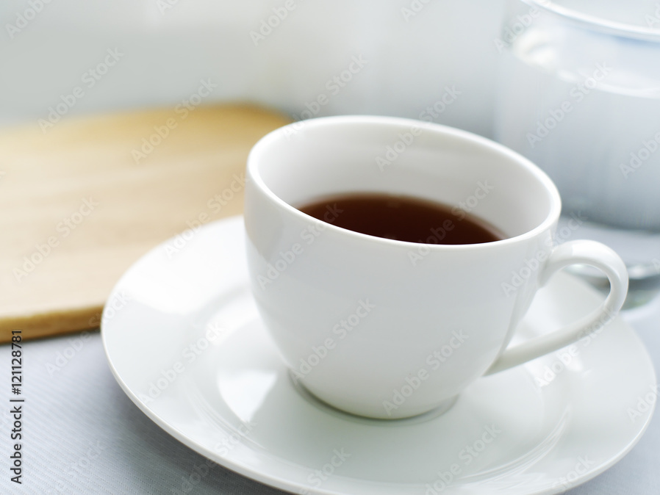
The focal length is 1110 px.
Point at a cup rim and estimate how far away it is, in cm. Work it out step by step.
Position in the image: (407, 123)
Edge pixels: (248, 156), (559, 198)
Size in pixels = √((559 - 248)² + (198 - 156)²) = 314 px
Actual size ≈ 9.0 cm
Depth = focal length × actual size / size in pixels = 1110 × 9.0 / 314 = 31.8 cm
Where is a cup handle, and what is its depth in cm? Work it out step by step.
Position in the image: (594, 318)
Edge pixels: (489, 374), (613, 250)
Size in pixels = √((613 - 489)² + (374 - 250)²) = 175 px
Actual size ≈ 4.8 cm
Depth = focal length × actual size / size in pixels = 1110 × 4.8 / 175 = 30.4 cm
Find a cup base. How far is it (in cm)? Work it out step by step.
Position in the image: (367, 418)
Edge pixels: (297, 391), (441, 415)
Size in pixels = √((441 - 297)² + (415 - 391)²) = 146 px
Actual size ≈ 4.1 cm
Depth = focal length × actual size / size in pixels = 1110 × 4.1 / 146 = 31.2 cm
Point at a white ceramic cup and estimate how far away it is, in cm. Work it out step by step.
Position in the image: (403, 286)
Edge pixels: (248, 230), (618, 307)
Size in pixels = √((618 - 248)² + (307 - 230)²) = 378 px
Actual size ≈ 10.1 cm
Depth = focal length × actual size / size in pixels = 1110 × 10.1 / 378 = 29.7 cm
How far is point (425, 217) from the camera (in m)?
0.348
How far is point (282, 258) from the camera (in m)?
0.289
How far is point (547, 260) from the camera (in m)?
0.301
